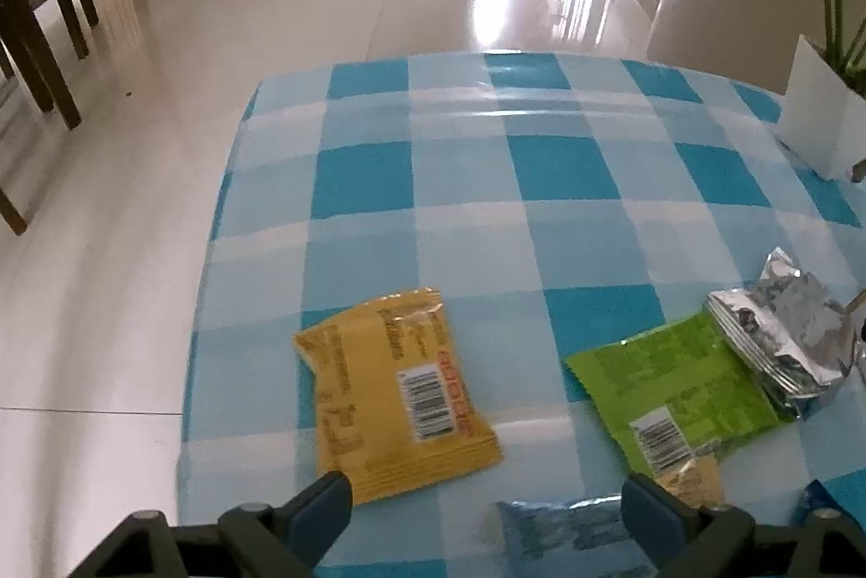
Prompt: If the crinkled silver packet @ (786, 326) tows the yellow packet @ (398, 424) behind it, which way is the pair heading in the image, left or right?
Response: right

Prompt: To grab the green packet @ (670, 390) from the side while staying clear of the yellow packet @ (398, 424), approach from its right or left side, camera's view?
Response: right

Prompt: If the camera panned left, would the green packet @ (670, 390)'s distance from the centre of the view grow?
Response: yes

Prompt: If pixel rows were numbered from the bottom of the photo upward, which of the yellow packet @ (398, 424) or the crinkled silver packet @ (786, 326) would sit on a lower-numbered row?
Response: the yellow packet

